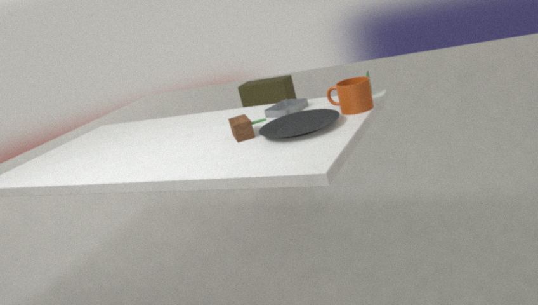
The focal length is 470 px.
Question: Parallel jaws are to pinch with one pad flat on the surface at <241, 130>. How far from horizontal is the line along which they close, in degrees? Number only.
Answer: 0

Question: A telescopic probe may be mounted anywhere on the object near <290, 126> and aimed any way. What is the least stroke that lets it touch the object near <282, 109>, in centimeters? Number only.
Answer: 3.4

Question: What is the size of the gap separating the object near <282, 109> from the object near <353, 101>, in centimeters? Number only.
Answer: 11.0

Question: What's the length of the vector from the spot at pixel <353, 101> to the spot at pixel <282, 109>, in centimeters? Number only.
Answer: 28.7

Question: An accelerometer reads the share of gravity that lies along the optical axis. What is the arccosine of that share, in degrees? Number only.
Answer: 72

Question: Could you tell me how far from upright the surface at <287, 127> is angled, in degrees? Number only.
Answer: 89

